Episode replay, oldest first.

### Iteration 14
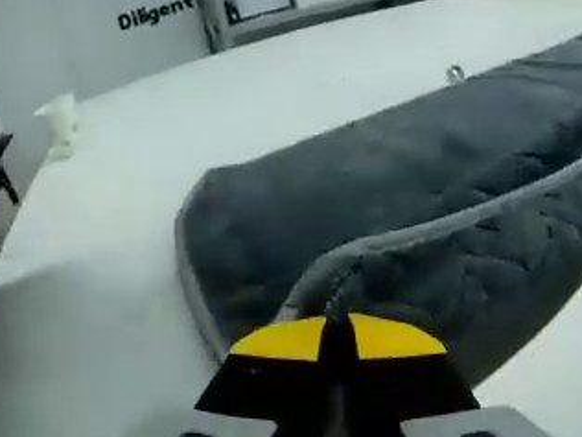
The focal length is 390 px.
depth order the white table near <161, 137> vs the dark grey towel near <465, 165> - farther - the white table

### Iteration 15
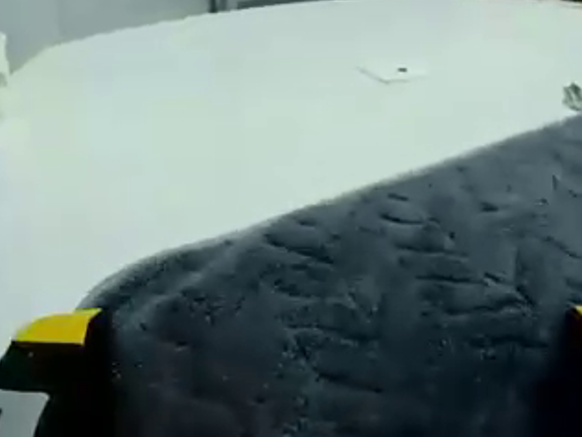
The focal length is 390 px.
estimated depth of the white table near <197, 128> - 0.262 m
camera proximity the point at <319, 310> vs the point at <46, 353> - the point at <46, 353>
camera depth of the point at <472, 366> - 0.099 m
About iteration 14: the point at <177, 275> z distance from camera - 0.259 m
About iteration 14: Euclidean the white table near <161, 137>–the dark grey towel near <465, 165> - 0.397 m
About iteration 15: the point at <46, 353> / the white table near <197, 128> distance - 0.206 m
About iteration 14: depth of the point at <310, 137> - 0.382 m
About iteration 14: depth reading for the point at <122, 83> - 2.371 m
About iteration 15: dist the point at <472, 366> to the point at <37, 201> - 0.230 m
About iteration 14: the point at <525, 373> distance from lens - 0.140 m
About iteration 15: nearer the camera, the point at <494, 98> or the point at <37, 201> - the point at <37, 201>
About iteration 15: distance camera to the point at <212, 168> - 0.217 m
